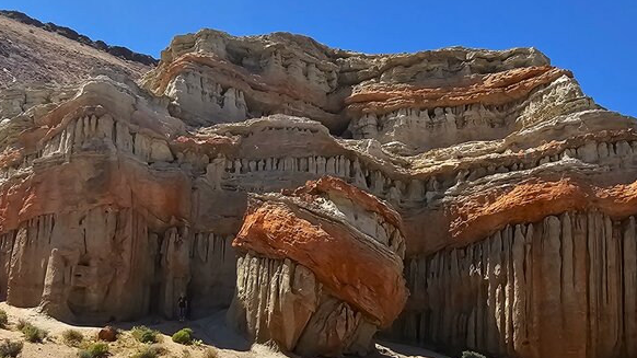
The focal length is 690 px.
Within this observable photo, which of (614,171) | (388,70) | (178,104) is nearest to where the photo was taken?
(614,171)

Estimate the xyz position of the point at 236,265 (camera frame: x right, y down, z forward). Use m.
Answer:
(-3.53, 3.74, 29.51)

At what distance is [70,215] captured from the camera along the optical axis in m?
28.8

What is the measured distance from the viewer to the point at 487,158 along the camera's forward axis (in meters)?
35.5

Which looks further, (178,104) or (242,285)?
(178,104)

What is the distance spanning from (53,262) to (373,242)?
13.0 meters

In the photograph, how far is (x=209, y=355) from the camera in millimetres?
21594

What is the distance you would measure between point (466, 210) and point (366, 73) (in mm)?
19931

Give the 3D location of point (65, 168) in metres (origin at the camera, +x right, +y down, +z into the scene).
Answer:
(-11.00, -0.48, 29.62)

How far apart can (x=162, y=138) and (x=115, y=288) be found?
8.18 meters

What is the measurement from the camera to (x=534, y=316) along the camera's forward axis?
2951 centimetres

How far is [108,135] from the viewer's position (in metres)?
31.0

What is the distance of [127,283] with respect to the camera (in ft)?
94.1

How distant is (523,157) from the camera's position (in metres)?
34.8

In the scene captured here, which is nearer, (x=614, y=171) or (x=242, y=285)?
(x=242, y=285)

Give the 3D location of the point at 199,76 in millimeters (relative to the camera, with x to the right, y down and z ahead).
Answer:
(-7429, -6426, 42980)

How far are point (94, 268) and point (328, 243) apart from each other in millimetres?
9950

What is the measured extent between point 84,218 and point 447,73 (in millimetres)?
28923

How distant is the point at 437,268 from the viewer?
3441 centimetres

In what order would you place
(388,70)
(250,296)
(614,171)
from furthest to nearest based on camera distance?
(388,70)
(614,171)
(250,296)

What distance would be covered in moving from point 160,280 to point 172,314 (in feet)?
5.95

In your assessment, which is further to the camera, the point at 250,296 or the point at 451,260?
the point at 451,260

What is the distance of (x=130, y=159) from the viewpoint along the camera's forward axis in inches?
1205
